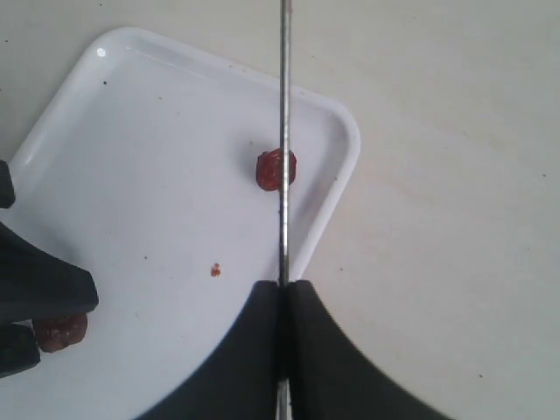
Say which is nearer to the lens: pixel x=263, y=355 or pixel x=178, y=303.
Pixel x=263, y=355.
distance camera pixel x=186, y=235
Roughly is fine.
About 238 mm.
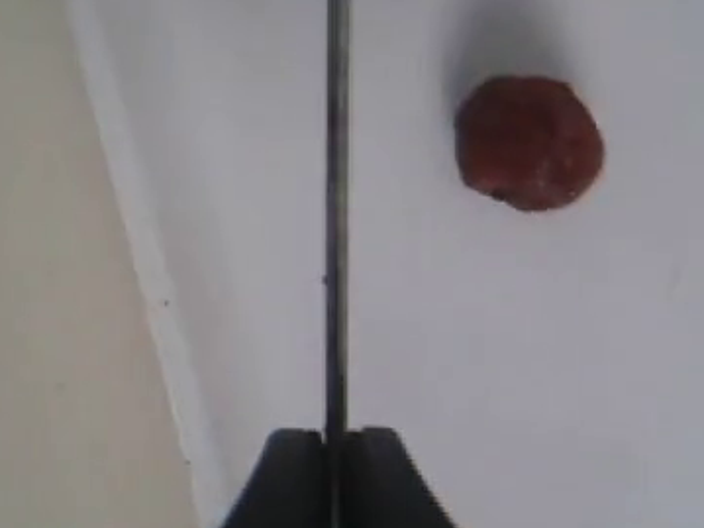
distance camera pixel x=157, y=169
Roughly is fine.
About 204 mm.
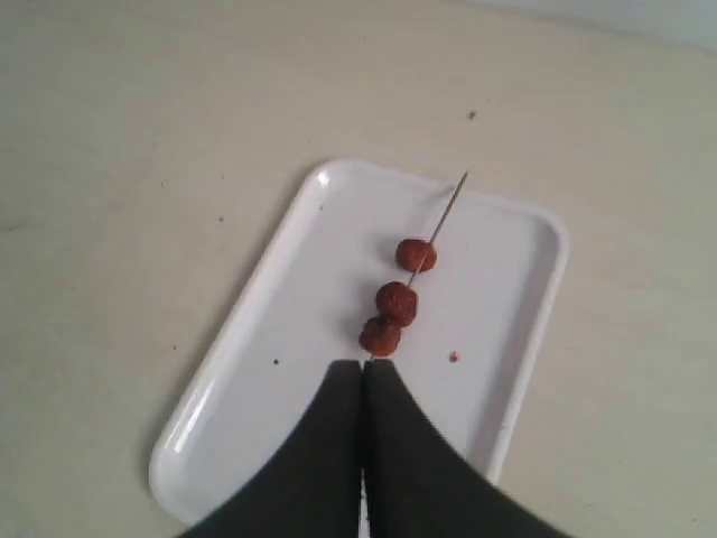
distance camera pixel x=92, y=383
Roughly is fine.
About 368 mm.
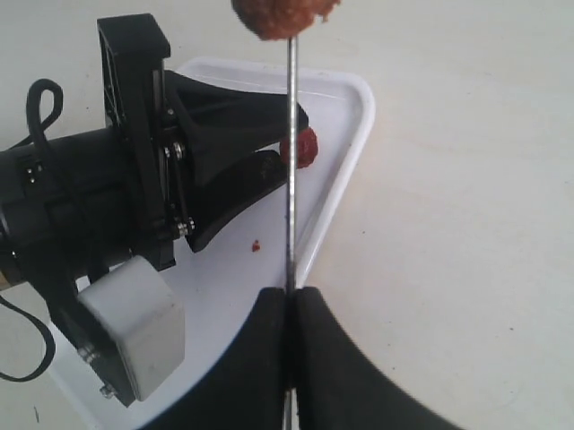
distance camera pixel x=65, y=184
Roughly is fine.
About 166 mm.
